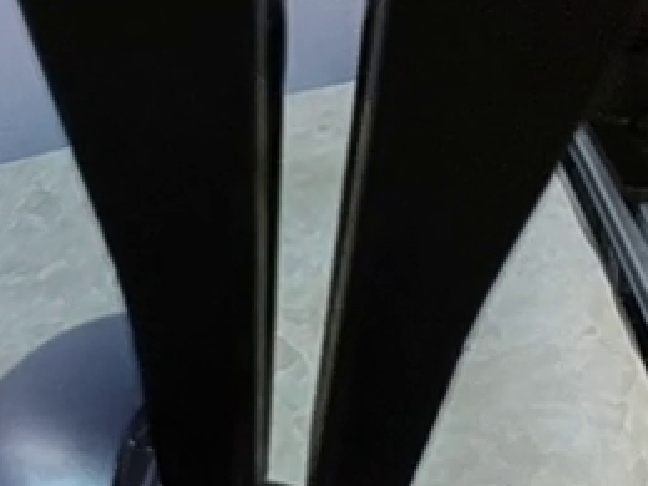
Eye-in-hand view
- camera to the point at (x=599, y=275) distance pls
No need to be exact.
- 0.46 metres
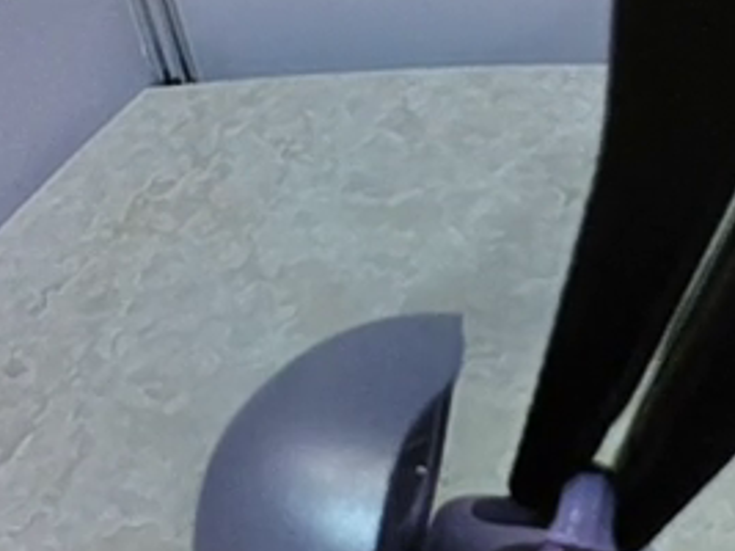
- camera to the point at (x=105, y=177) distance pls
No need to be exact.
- 0.75 metres
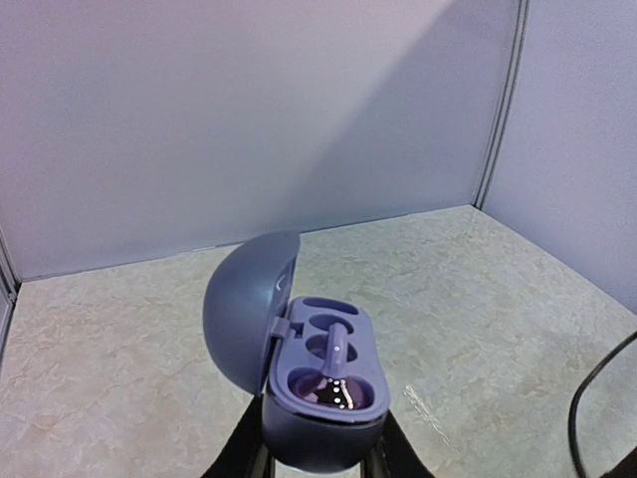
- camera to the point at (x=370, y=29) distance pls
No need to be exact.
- 0.55 metres
